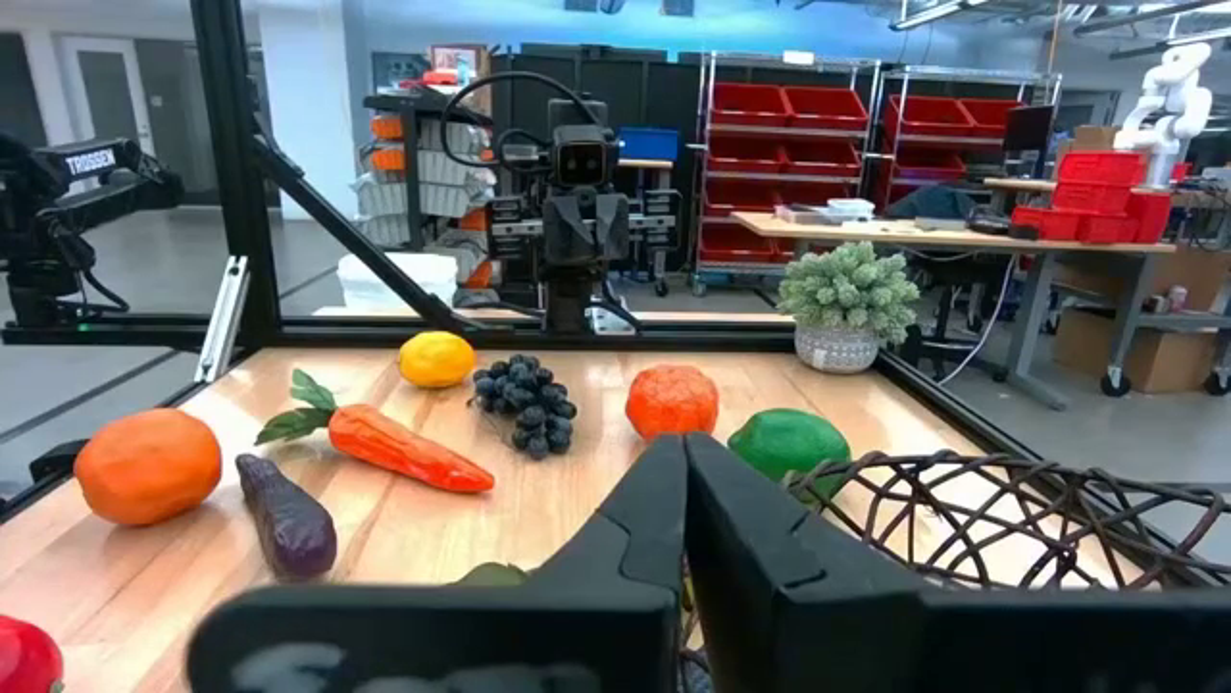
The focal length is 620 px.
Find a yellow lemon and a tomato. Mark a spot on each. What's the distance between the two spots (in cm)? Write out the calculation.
Yellow lemon: at (437, 355), depth ≈ 60.6 cm
Tomato: at (31, 663), depth ≈ 24.3 cm
Difference in the image plane ≈ 13.1 cm
Depth difference = 60.6 - 24.3 = 36.3 cm
Straight-line distance = sqrt(difference in the image plane^2 + depth difference^2) = sqrt(13.1^2 + 36.3^2) = 38.6 cm
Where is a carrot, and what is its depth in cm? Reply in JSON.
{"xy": [370, 436], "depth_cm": 46.2}
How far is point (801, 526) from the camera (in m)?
0.070
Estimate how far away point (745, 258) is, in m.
4.505
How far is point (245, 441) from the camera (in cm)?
50.6
